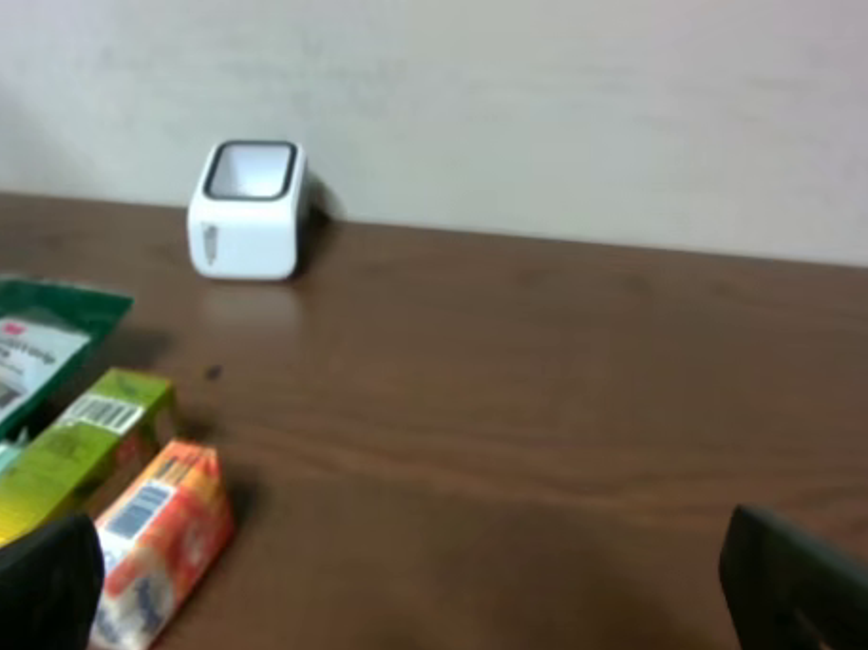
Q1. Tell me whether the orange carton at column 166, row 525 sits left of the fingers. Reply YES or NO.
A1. YES

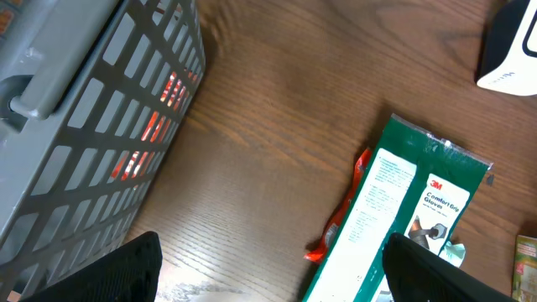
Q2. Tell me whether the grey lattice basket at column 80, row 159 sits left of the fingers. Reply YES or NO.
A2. YES

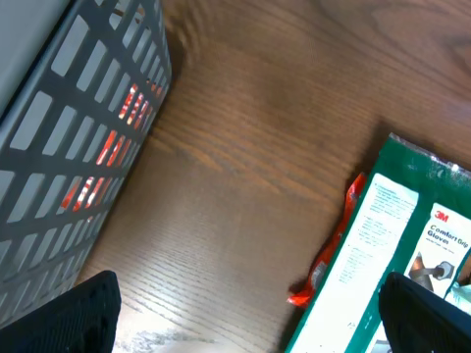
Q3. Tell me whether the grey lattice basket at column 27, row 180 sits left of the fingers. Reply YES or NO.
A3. YES

